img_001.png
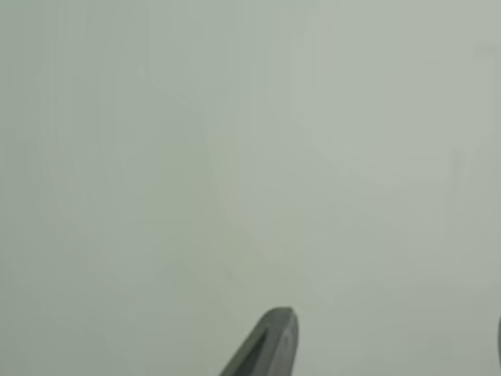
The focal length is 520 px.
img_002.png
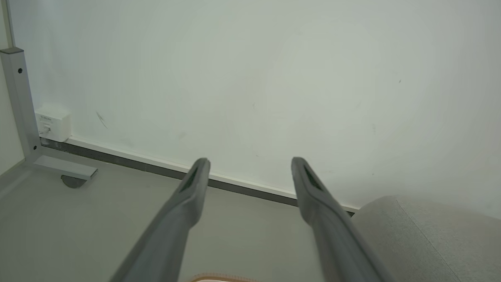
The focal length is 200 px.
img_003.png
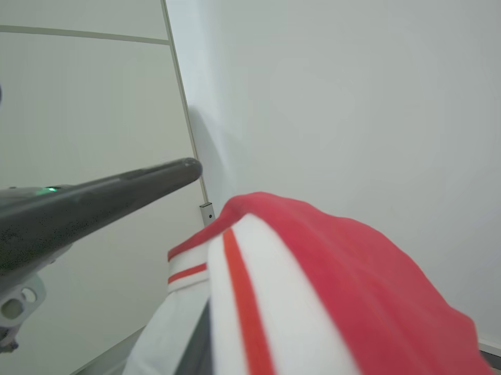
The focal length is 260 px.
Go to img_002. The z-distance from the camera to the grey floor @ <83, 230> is 50.9 cm.
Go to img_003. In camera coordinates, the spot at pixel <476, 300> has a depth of 51.4 cm.
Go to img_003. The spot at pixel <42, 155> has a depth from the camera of 46.8 cm.
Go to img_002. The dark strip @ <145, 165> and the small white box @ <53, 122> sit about 30.7 cm from each other.
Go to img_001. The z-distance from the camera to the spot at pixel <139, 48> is 71.4 cm.
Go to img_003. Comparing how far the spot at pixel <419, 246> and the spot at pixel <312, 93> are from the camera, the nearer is the spot at pixel <419, 246>.
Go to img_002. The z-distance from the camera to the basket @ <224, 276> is 40.7 cm.
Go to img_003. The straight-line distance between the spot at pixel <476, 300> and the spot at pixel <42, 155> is 93.5 cm.
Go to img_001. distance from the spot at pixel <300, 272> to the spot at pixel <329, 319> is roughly 7.8 cm
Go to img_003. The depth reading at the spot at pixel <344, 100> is 63.0 cm.
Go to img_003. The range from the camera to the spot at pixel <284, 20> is 68.2 cm.
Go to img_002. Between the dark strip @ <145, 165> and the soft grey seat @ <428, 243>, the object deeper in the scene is the dark strip.
